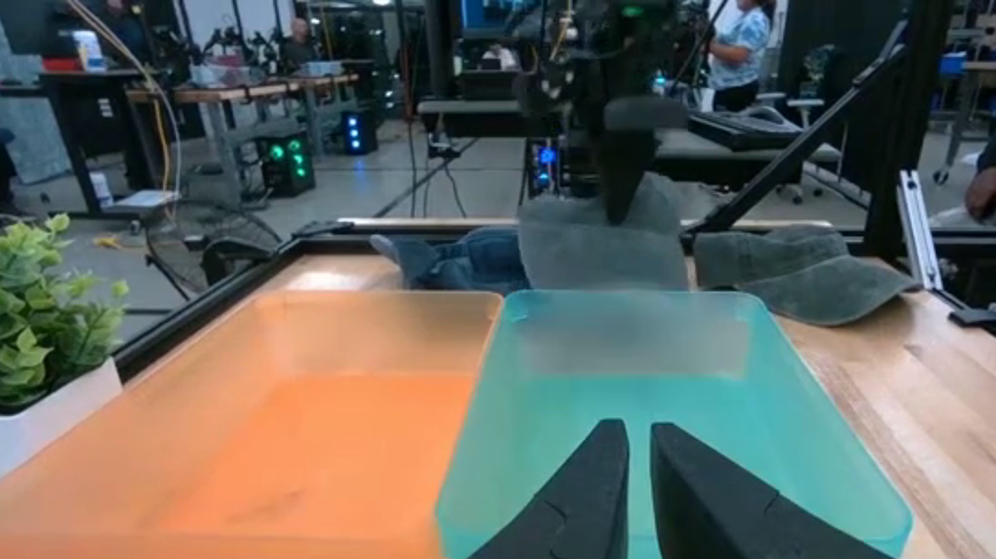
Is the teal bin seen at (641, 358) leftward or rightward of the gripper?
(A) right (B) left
A
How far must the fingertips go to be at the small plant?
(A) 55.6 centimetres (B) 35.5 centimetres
B
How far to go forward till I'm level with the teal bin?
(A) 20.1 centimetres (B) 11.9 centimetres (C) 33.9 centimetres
C
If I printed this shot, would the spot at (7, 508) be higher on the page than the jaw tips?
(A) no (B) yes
A
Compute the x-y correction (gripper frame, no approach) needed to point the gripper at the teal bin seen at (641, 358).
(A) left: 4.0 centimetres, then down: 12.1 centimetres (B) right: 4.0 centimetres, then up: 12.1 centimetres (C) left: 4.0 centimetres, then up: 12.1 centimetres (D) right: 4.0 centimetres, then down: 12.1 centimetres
D
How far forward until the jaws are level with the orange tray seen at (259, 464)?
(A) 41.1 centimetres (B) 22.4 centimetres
B
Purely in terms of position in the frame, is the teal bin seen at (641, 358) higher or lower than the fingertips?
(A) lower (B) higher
B
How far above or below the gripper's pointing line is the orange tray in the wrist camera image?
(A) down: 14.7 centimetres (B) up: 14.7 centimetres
A
